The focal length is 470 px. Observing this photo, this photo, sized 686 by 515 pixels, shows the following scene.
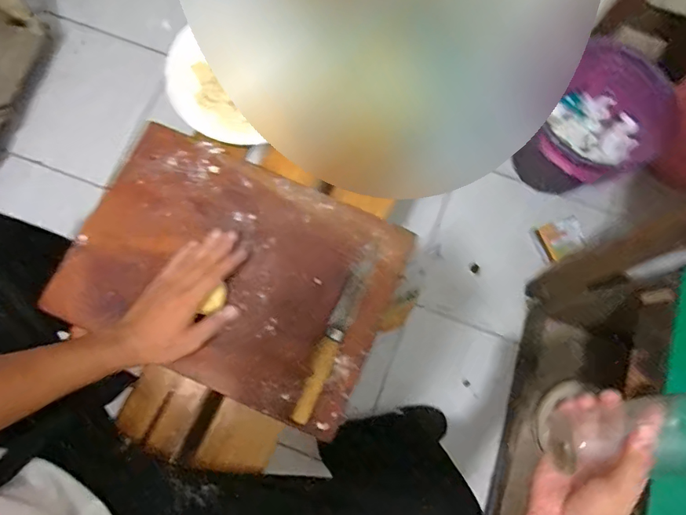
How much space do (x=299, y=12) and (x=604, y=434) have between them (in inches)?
24.80

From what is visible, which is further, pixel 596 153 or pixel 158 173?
pixel 596 153

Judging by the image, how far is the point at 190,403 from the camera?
0.583 meters

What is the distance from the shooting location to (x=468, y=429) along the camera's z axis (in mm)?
1052

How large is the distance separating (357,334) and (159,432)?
26.7 centimetres

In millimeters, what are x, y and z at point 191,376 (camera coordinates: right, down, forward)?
(-181, 142, 567)

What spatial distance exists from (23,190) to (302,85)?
0.894m

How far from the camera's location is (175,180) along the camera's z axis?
0.633 m

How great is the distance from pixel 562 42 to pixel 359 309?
730 mm

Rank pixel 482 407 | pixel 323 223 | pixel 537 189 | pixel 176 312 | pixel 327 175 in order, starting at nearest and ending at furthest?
pixel 176 312
pixel 323 223
pixel 327 175
pixel 482 407
pixel 537 189

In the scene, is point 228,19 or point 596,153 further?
point 596,153

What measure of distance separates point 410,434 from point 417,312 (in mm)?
279

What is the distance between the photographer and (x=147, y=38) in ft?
5.624

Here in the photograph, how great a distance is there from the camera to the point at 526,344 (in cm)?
108.9

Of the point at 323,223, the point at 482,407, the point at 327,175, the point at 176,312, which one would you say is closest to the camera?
the point at 176,312

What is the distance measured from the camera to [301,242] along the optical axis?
625mm

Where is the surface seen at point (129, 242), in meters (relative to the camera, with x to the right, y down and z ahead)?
(-0.279, -0.019, 0.620)

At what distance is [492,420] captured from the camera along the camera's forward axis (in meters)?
1.046

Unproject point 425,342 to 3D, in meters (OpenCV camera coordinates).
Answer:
(0.194, 0.199, 1.109)

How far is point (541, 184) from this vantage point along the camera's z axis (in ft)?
3.808

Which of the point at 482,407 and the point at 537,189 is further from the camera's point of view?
the point at 537,189

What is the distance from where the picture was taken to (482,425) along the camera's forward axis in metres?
1.046

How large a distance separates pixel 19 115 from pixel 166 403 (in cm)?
99.9
